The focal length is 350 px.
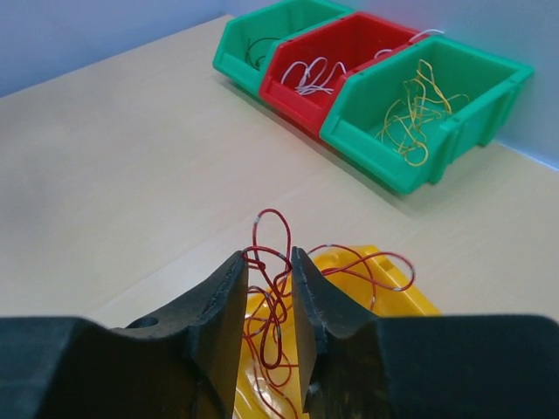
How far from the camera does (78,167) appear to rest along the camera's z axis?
432 mm

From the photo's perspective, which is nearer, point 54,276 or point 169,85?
point 54,276

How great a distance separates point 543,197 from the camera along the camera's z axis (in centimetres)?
32.9

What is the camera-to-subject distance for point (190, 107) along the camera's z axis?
1.625 ft

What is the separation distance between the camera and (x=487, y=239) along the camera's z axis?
30.5 centimetres

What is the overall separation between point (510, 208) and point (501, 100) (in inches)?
4.08

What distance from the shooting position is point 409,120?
42.0 cm

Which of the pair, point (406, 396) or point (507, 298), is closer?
point (406, 396)

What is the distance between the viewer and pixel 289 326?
0.874ft

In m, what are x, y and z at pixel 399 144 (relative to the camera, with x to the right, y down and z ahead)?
(0.135, -0.077, 0.391)

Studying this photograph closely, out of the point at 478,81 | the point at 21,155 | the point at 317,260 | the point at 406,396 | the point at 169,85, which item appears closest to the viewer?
the point at 406,396

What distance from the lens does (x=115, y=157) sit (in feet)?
1.431

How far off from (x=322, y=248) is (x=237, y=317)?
0.222 m

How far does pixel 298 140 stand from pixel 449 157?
17.4cm

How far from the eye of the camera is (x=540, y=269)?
281 millimetres

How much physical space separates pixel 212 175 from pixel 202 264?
4.73 inches

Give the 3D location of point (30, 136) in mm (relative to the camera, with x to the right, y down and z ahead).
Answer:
(-361, -108, 491)

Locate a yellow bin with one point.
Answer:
(396, 296)
